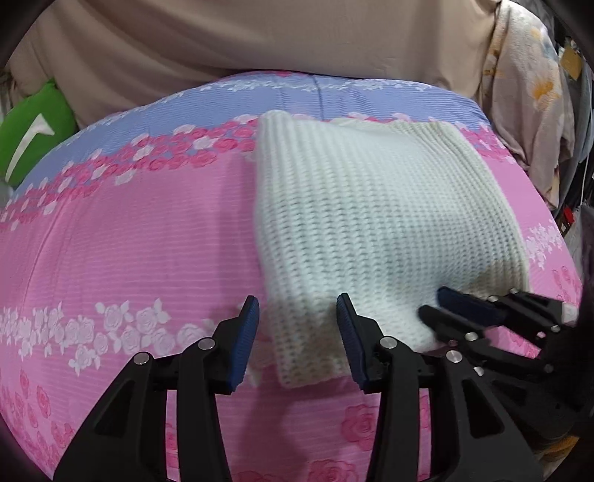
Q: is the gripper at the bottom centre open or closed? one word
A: open
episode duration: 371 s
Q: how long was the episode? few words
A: 371 s
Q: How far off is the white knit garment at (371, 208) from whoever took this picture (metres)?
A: The estimated depth of the white knit garment at (371, 208) from the camera is 0.145 meters.
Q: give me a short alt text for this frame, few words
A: White knit fabric on floral sheet
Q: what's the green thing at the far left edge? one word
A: cushion
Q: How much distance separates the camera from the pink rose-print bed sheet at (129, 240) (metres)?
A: The pink rose-print bed sheet at (129, 240) sits 0.200 meters from the camera.
